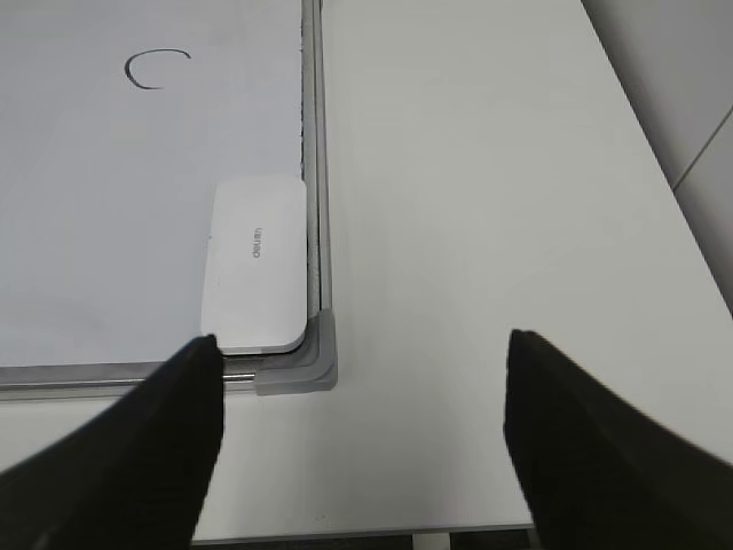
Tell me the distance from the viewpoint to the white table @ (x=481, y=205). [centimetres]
42.9 centimetres
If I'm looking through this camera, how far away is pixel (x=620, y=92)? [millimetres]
518 millimetres
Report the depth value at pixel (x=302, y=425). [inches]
12.8 inches
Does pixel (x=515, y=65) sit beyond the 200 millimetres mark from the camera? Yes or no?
yes
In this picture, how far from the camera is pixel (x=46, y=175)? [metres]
0.419 metres
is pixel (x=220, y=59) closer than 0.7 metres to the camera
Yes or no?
yes
